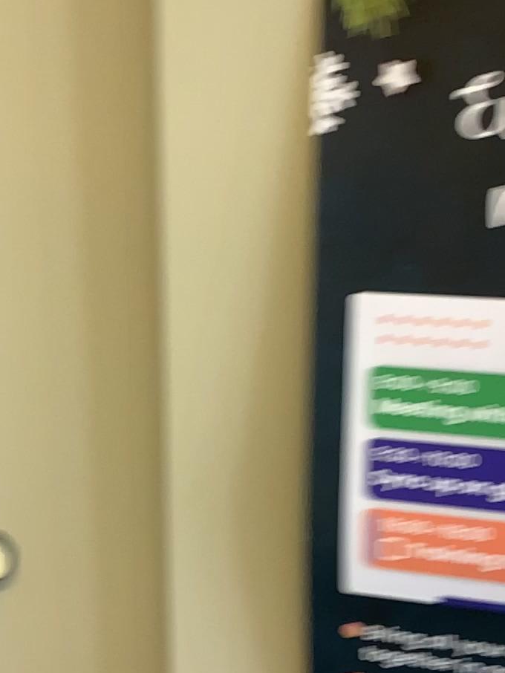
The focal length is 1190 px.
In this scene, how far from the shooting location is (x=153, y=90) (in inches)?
18.8

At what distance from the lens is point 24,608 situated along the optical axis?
56 cm

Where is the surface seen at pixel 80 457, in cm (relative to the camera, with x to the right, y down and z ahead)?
(-8, 5, 52)

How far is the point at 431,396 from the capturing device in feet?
1.48

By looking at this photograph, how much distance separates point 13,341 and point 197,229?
0.35 ft

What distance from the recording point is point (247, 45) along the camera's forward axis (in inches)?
17.9

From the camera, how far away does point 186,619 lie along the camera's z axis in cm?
51

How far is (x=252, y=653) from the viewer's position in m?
0.50

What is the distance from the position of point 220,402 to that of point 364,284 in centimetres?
9

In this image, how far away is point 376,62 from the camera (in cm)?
44

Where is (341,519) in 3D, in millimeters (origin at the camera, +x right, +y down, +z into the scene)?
(36, 73, 474)

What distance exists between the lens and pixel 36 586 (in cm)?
56

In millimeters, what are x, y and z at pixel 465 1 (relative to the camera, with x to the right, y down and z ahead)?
(74, -117, 423)

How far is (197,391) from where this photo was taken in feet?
1.62
